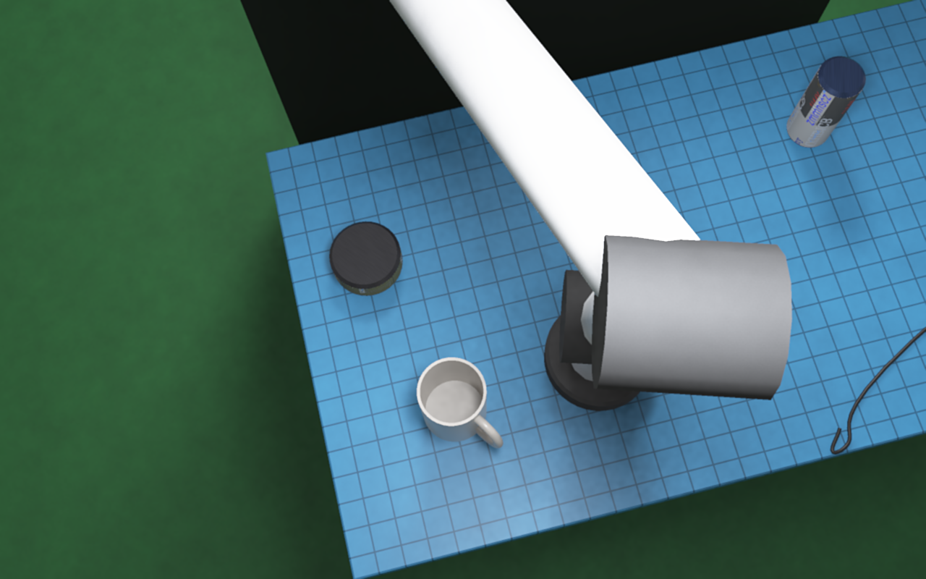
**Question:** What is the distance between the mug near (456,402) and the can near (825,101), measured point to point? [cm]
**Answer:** It's about 54.3 cm.

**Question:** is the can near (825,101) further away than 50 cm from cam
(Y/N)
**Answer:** Y

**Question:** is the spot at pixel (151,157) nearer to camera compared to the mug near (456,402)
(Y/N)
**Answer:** N

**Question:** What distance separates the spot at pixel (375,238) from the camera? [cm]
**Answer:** 117.7 cm.

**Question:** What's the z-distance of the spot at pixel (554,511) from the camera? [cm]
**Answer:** Somewhere near 110.9 cm.

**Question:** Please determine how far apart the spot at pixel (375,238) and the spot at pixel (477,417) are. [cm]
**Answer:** Best guess: 26.0 cm.

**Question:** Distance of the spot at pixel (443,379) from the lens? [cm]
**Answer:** Approximately 113.8 cm.

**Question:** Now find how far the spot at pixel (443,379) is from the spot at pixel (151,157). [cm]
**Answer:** Somewhere around 119.1 cm.

